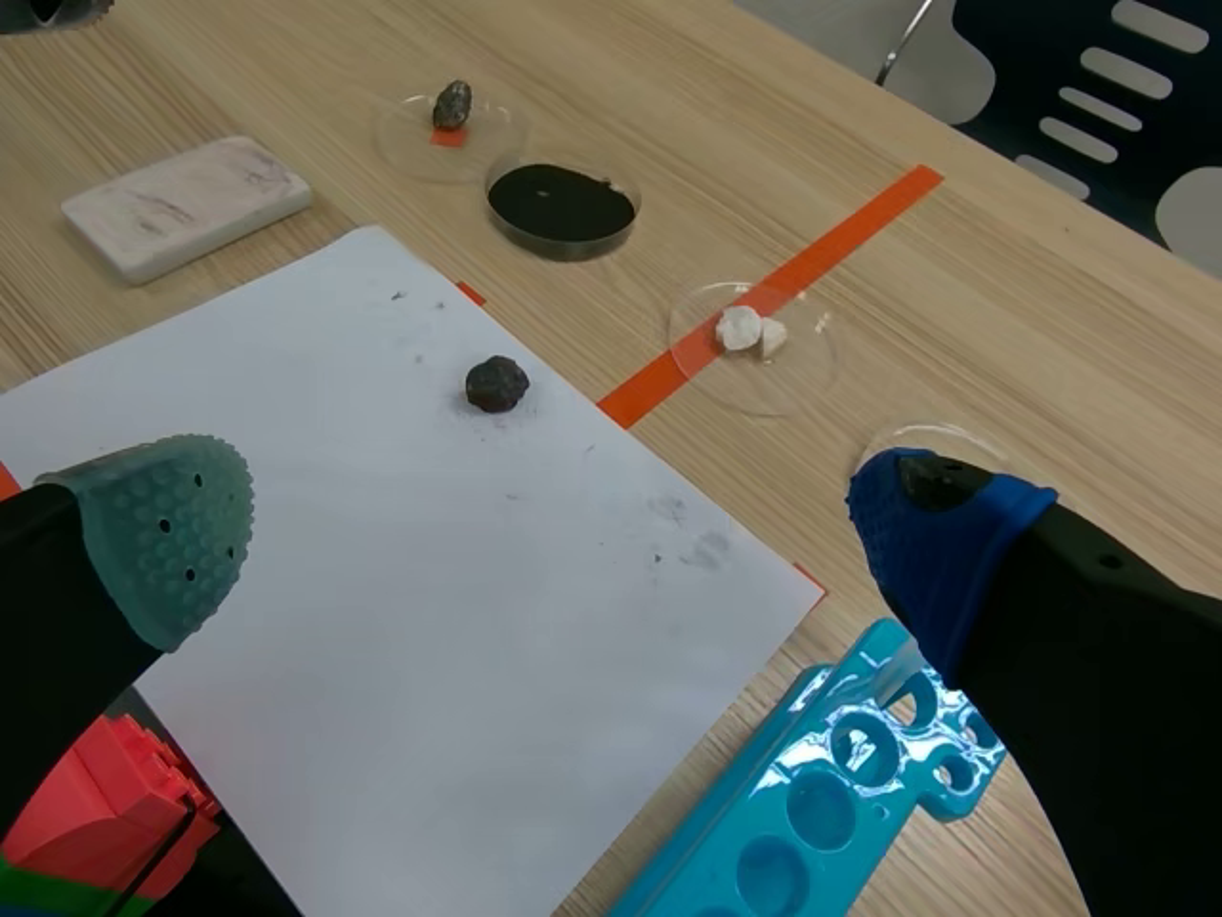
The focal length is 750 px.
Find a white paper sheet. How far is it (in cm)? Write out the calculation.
Position in the image: (489, 621)
Edge pixels: (190, 755), (533, 355)
Size in the image = √((533 - 190)² + (755 - 355)²) = 527 px
Real size ≈ 21.6 cm
Distance from the camera = focal length · real size / size in the image = 750 · 21.6 / 527 = 30.7 cm
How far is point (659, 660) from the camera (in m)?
0.293
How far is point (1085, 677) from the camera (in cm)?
7.5
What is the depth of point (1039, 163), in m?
1.079
